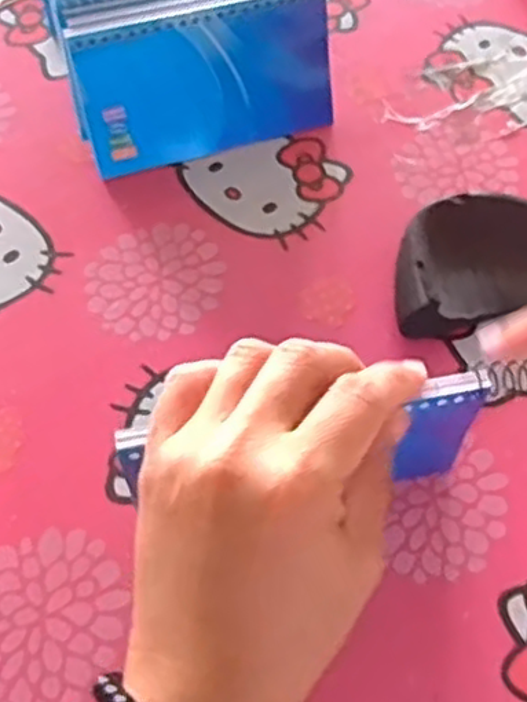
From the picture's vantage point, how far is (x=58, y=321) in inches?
15.39

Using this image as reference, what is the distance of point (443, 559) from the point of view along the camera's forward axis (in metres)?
0.351

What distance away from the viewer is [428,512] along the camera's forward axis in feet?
1.178

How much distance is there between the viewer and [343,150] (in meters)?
0.438

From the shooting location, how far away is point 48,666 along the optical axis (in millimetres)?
332

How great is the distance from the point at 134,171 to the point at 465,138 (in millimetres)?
184

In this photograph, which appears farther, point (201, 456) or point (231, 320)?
point (231, 320)

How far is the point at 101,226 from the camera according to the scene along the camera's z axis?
0.413 m

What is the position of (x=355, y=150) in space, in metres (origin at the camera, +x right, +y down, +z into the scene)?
(0.051, -0.110, 0.438)

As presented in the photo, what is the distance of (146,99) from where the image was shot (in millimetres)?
403

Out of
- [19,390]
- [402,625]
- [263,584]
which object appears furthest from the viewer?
[19,390]

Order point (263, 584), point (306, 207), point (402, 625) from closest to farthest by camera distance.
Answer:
point (263, 584), point (402, 625), point (306, 207)

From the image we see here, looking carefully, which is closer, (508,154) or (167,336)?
(167,336)

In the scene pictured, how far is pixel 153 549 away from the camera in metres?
0.258

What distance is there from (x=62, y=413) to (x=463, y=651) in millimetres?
189

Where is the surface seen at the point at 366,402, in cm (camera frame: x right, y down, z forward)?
(3.1, 1.5, 25.4)

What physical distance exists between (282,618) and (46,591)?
0.134m

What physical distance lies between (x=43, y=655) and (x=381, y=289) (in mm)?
209

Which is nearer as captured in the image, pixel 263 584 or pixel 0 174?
pixel 263 584

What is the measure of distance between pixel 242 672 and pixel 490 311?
0.209 metres

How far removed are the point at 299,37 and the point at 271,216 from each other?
0.309 feet

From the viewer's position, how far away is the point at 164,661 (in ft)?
0.825

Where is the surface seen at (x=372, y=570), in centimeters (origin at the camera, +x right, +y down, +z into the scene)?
(3.3, 6.4, 26.1)
